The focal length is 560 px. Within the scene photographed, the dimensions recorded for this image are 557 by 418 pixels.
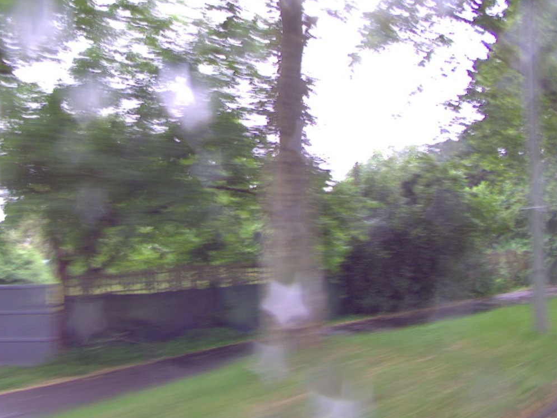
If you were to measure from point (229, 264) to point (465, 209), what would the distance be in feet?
30.5

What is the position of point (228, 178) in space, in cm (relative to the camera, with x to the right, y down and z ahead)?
(-136, -78, 1513)

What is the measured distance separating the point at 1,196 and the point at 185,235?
9412 mm

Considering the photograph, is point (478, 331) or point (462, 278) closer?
point (478, 331)

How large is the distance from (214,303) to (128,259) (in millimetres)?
6700

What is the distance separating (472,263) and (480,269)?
1.58 ft

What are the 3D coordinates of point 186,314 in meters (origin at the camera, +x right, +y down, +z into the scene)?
(-2.35, 2.60, 14.07)

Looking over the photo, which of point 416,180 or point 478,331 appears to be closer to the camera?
point 478,331

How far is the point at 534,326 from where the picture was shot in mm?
7962

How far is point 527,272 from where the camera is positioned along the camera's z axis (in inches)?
1205

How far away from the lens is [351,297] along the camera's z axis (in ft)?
64.3

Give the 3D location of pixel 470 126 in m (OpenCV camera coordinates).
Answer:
(5.69, -2.39, 18.61)

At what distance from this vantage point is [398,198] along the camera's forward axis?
803 inches

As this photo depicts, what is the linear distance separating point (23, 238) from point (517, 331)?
850 cm

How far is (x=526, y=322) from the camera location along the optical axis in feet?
28.7

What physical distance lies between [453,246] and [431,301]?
2.07 metres

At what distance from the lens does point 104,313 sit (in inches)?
488

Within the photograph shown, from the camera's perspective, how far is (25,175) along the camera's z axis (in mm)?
10825

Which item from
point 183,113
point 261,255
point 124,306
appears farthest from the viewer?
point 261,255

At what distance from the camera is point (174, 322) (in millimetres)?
13738

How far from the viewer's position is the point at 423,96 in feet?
57.8

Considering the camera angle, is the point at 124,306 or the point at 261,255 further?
the point at 261,255

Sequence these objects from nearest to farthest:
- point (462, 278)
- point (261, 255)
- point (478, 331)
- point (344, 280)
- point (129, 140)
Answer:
1. point (478, 331)
2. point (129, 140)
3. point (344, 280)
4. point (462, 278)
5. point (261, 255)
